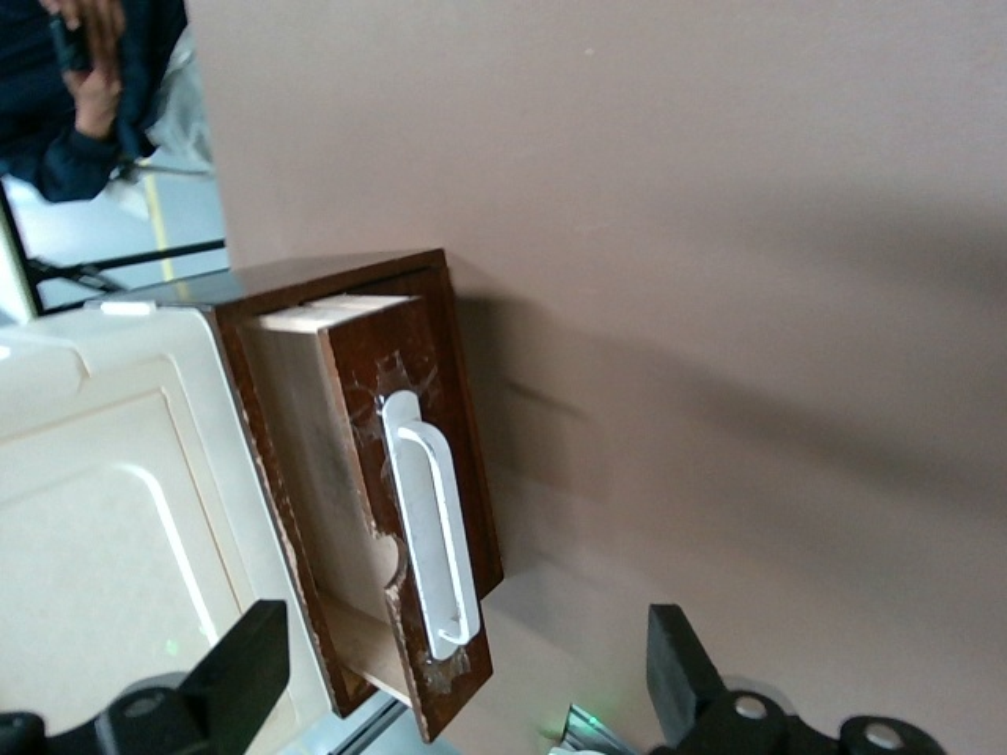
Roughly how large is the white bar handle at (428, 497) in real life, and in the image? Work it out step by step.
Real span ≈ 18.7 cm
Edges: (407, 391), (459, 645)
Span in pixels = √((459 − 407)² + (645 − 391)²) = 259 px
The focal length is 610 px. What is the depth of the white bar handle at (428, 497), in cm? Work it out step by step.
Distance = focal length × real span ÷ span in pixels = 610 × 18.7 ÷ 259 = 44.0 cm
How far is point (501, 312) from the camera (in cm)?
52.0
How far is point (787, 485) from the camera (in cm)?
41.1
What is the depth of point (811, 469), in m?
0.396
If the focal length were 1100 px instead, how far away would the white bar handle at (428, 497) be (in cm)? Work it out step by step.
Distance = focal length × real span ÷ span in pixels = 1100 × 18.7 ÷ 259 = 79.4 cm
